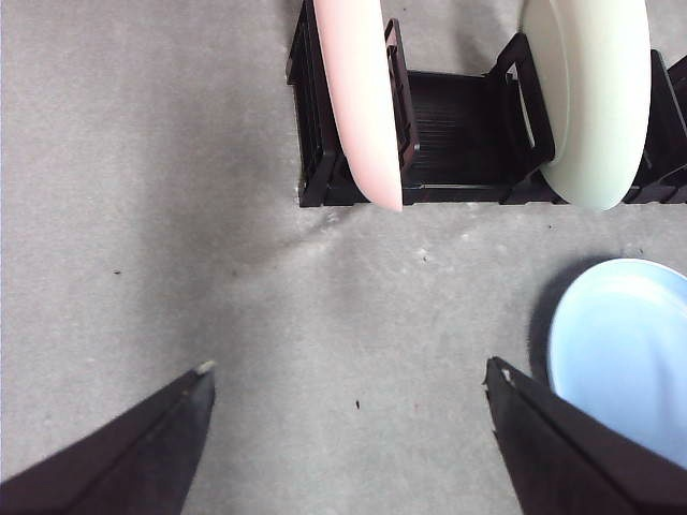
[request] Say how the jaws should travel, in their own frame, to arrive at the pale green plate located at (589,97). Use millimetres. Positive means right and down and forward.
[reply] 134, -59, 186
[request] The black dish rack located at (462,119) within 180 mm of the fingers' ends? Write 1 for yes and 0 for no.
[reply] 0
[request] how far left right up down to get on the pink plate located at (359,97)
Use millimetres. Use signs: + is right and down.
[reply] 2, -62
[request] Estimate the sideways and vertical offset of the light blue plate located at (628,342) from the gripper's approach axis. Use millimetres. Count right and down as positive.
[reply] 225, 133
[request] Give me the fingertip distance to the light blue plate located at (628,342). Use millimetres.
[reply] 358
